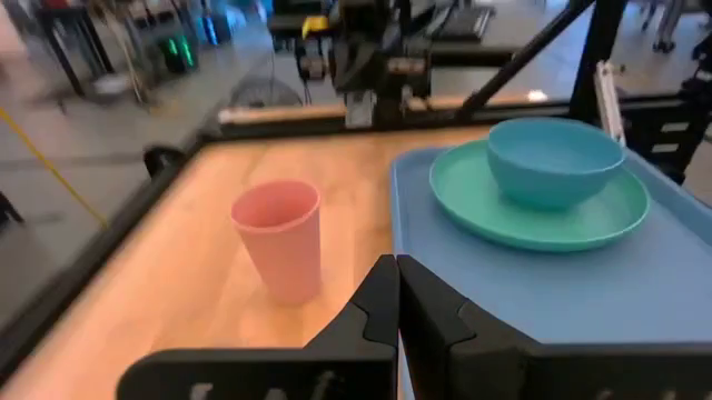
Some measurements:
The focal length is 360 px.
Q: Please identify which of the point at (535, 29) and the cup at (282, 240) is nearest the camera.
A: It's the cup at (282, 240).
Q: Along the viewing direction, how far away is the point at (346, 237), in cm?
A: Roughly 44.4 cm.
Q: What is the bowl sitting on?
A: The bowl is sitting on a green plate.
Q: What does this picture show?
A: A robot gripper faces a wooden table with a pink cup and a blue tray holding a green plate and a teal bowl.
Q: Relative to the camera, is the point at (185, 143) farther off than the point at (139, 229)? (Y/N)
A: Y
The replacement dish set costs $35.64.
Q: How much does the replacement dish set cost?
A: The replacement dish set costs $35.64.
Q: depth from camera for the point at (397, 250)
Use cm.
A: The camera is 39.0 cm from the point at (397, 250).
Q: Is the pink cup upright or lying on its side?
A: The pink cup is upright.
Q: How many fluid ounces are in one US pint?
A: There are 16 US fluid ounces in one US pint.
